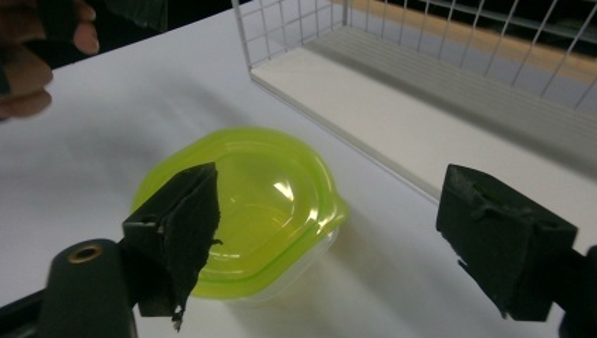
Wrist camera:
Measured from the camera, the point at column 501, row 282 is 6.9 centimeters away.
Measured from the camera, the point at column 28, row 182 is 26.5 centimeters away.
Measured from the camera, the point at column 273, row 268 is 13.2 centimeters away.
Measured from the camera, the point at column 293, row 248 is 13.7 centimeters away.
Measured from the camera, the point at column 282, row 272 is 13.1 centimeters away.
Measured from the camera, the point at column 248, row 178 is 19.8 centimeters away.
